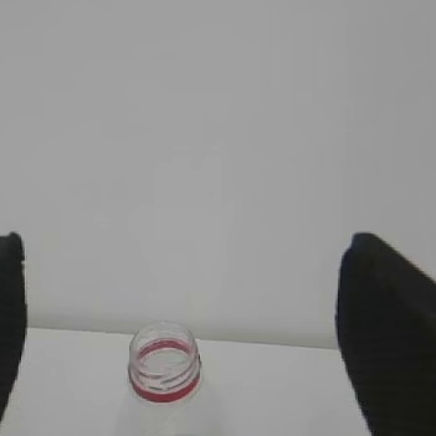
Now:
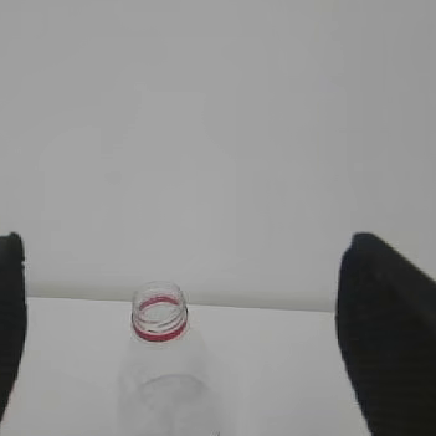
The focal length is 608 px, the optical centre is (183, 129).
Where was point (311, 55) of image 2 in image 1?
[342, 53]
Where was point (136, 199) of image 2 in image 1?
[139, 218]
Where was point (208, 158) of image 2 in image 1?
[221, 172]
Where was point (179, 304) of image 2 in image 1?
[189, 353]
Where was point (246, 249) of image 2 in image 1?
[264, 276]
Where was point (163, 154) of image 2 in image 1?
[170, 167]
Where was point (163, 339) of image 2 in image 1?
[168, 399]
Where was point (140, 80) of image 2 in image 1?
[146, 82]
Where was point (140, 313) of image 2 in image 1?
[140, 364]
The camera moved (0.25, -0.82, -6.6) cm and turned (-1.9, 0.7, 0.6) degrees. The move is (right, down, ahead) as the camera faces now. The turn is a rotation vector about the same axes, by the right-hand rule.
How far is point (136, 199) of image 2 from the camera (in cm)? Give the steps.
In image 1: (139, 218)
Lens distortion: small
With the camera's turn undone = (139, 218) rotated by (1.9, -0.7, -0.6) degrees = (133, 198)
Shift in x = 133 − 136 = -3 px, too small to triangulate
Depth ≈ 58.5 cm
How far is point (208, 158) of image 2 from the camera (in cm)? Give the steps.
In image 1: (221, 172)
Lens distortion: small
With the camera's turn undone = (221, 172) rotated by (1.9, -0.7, -0.6) degrees = (214, 151)
Shift in y = 151 − 158 = -7 px, too small to triangulate
Depth ≈ 55.2 cm
